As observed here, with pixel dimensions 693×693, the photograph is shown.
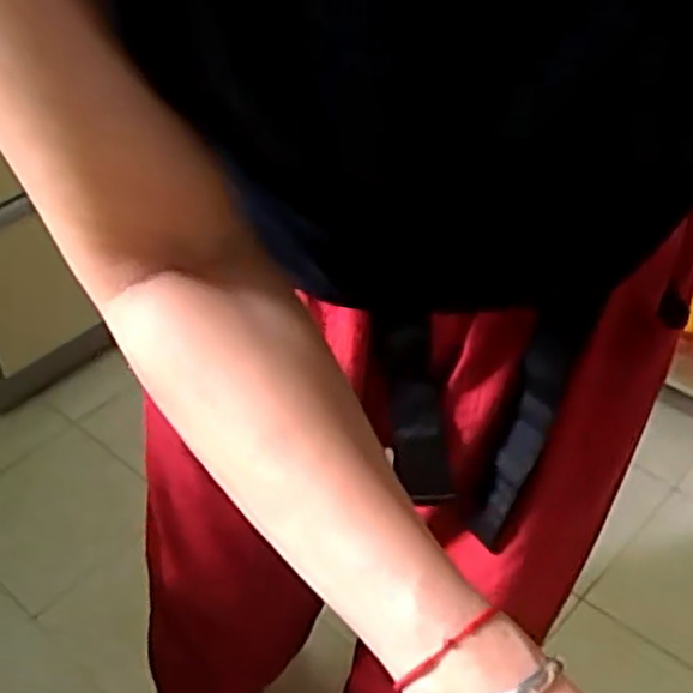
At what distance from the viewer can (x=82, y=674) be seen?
1.215 metres

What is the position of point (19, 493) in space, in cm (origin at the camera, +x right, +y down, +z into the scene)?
(-57.3, 25.9, 138.9)

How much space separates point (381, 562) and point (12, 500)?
1240 mm

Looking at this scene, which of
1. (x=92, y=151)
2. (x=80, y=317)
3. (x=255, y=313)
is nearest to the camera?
(x=92, y=151)

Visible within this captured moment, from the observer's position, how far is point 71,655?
4.000 ft

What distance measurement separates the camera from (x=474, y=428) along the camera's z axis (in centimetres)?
53.2

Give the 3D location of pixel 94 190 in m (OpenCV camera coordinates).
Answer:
(-0.090, -0.054, 0.295)

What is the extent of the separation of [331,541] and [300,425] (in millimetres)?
45

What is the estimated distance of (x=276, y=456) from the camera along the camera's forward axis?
0.308m

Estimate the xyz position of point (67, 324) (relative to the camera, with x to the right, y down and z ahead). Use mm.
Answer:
(-529, -38, 1543)

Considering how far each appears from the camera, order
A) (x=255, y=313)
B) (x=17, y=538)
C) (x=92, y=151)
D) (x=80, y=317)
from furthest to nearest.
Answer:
(x=80, y=317) > (x=17, y=538) > (x=255, y=313) > (x=92, y=151)

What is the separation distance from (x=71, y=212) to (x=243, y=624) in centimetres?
59.6

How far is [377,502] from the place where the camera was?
1.006ft

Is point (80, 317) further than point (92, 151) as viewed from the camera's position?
Yes

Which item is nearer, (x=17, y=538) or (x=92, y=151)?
(x=92, y=151)

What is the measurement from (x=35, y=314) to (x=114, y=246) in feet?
4.110

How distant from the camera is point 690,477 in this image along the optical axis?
1444 mm

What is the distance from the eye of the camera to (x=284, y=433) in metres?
0.309

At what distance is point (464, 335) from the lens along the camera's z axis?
48.0cm

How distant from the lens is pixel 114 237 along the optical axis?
30.9 centimetres

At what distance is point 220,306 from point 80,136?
0.080 metres

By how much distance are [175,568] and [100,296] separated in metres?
0.460
